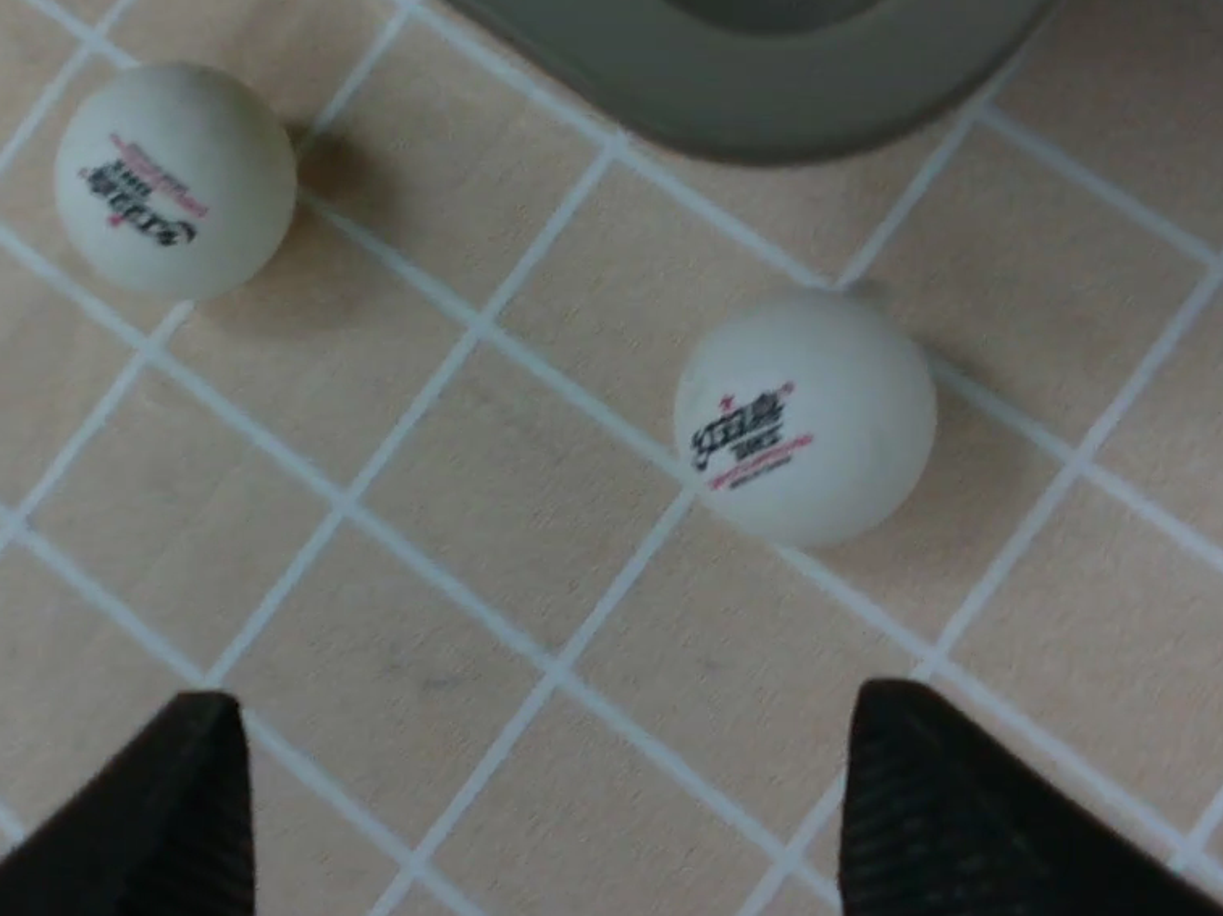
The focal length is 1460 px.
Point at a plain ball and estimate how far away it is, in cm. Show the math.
Pixel: (803, 388)
Edges: (699, 479), (923, 357)
Apparent span = √((923 - 699)² + (479 - 357)²) = 255 px
Physical span ≈ 3.8 cm
Distance = focal length · physical span / apparent span = 1460 · 3.8 / 255 = 21.8 cm
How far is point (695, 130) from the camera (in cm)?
17.1
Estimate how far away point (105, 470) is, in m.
0.269
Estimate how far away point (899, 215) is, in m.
0.255
